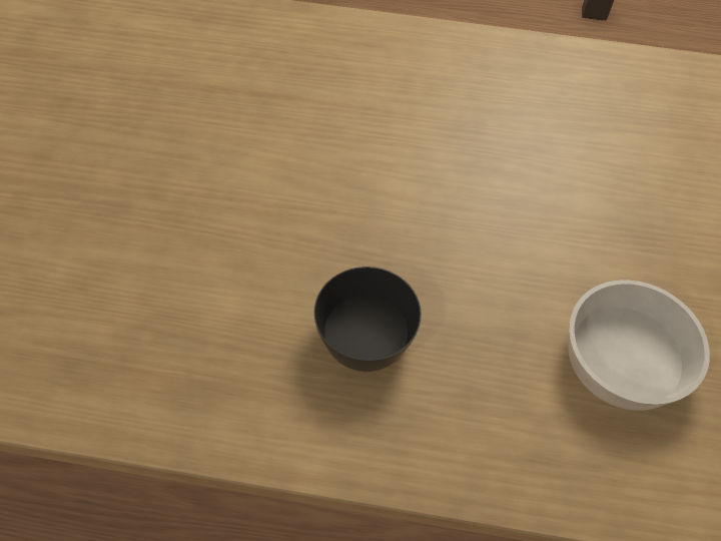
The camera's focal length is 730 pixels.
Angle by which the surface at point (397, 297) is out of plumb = 13 degrees
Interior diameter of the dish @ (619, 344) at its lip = 0.130 metres
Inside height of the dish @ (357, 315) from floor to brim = 0.043 metres
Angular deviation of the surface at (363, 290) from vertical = 14 degrees
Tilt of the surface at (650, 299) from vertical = 13 degrees
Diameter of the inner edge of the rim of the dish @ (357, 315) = 0.106 metres
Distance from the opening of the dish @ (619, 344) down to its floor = 0.036 metres
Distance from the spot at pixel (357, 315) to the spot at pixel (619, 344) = 0.279 metres
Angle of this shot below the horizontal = 57 degrees
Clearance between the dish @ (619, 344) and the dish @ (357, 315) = 0.152 metres
